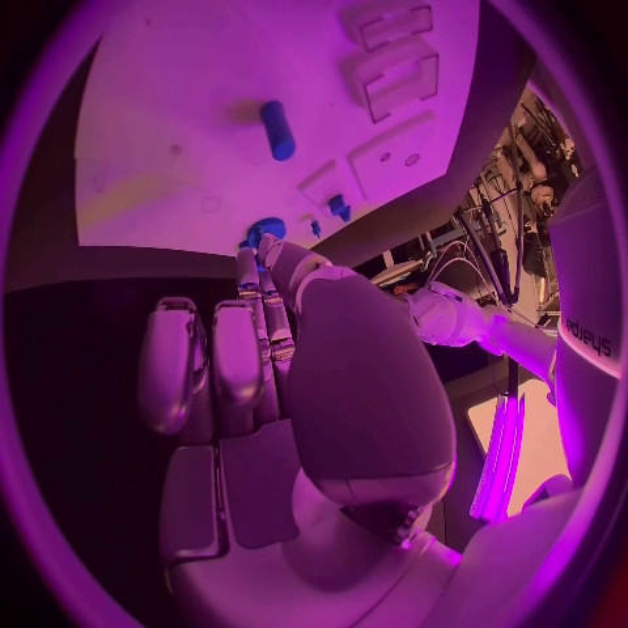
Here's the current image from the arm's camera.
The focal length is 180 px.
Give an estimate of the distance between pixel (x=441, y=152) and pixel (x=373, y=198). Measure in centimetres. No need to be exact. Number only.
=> 13
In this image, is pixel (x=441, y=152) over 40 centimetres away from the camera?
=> No
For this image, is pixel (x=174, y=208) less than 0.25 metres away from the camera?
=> Yes
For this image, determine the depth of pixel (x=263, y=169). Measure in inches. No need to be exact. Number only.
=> 6
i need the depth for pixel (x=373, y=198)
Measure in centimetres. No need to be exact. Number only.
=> 26
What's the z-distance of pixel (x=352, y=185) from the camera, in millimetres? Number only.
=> 217
